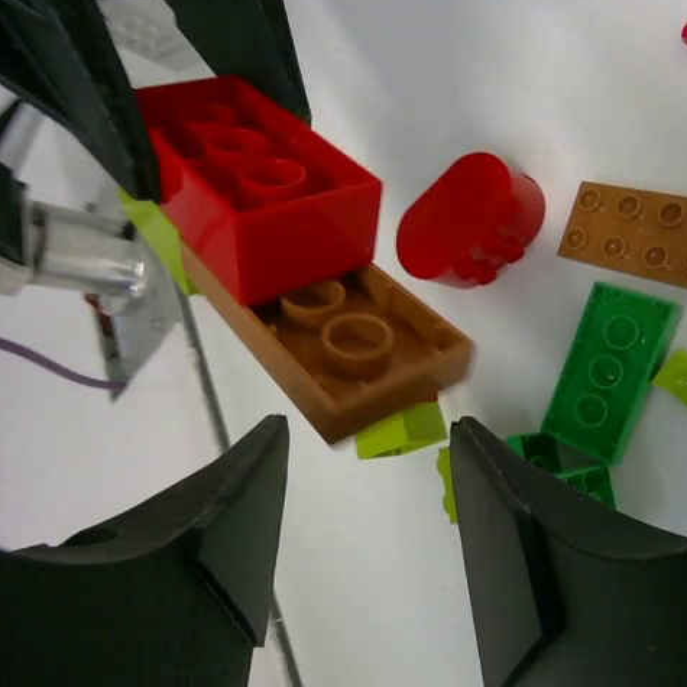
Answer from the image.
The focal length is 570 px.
From the viewpoint of someone facing the lens, which side is the green brick at pixel (418,427) on when compared to the green lego at pixel (626,326), right or left? Right
In normalised coordinates running from -1 at the right edge to +1 at the left edge, is the green lego at pixel (626,326)'s horizontal coordinate positive or negative? Negative
